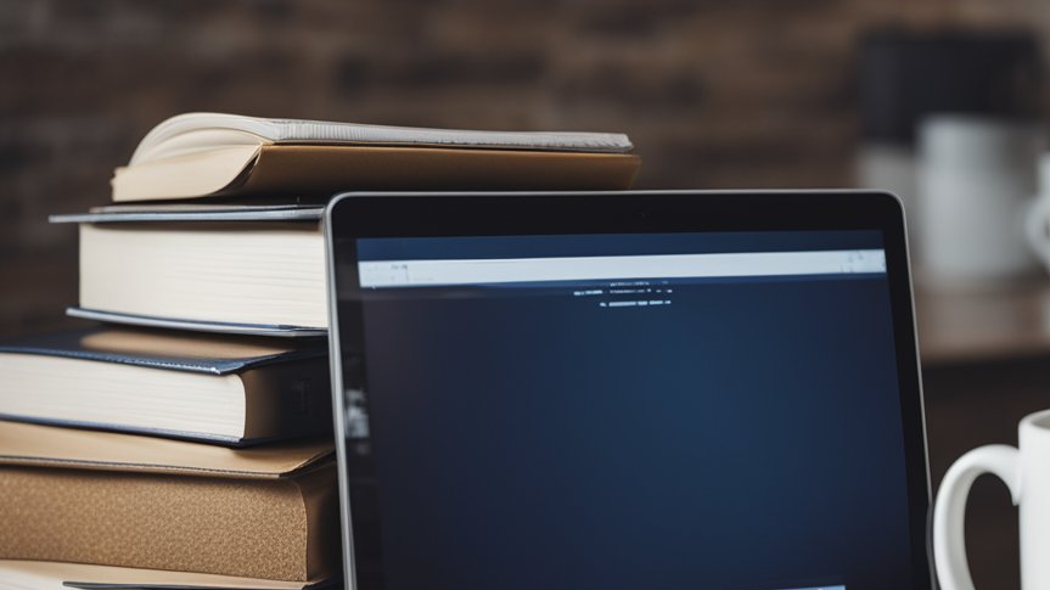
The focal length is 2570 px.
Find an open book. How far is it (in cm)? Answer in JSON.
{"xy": [361, 157], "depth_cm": 101.7}
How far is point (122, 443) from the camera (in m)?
1.053
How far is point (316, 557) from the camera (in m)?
1.007
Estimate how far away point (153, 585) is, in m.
1.020
